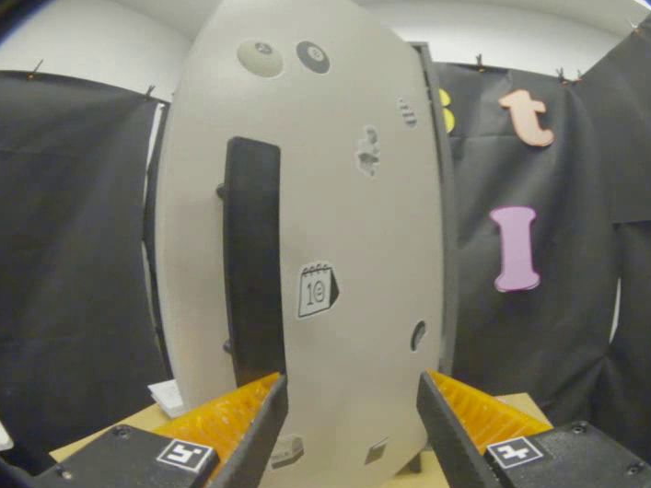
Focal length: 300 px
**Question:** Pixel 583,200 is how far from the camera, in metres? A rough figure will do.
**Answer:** 0.73 m

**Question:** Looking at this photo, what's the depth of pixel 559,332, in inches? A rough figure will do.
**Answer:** 30 in

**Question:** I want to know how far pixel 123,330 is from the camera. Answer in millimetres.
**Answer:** 874 mm

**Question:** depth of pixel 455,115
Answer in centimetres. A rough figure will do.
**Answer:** 90 cm

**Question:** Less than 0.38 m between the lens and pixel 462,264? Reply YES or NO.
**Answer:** NO

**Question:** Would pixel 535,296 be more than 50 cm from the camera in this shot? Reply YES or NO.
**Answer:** YES

